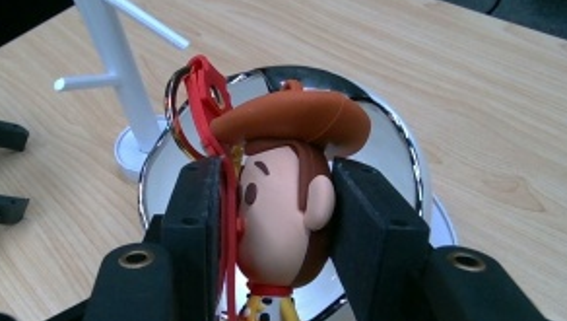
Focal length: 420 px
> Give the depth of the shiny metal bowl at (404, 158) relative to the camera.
about 182 mm
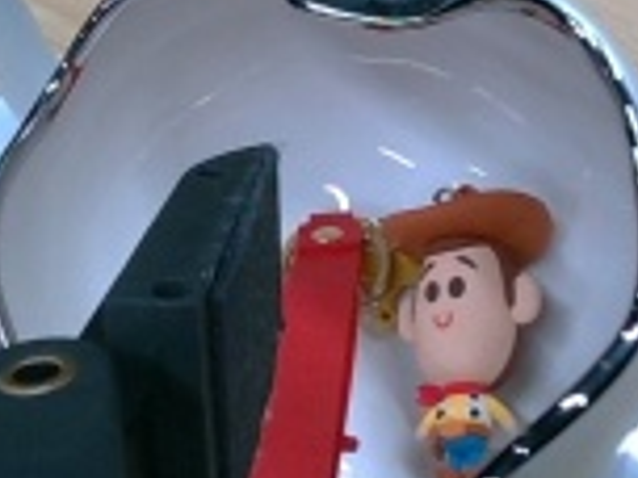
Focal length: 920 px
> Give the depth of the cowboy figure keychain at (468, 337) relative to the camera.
about 197 mm
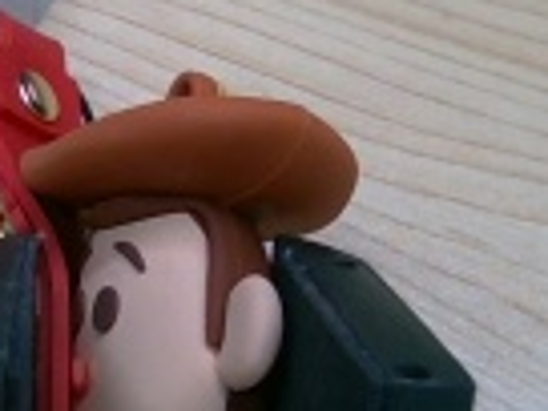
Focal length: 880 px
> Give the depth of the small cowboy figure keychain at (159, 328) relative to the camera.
about 90 mm
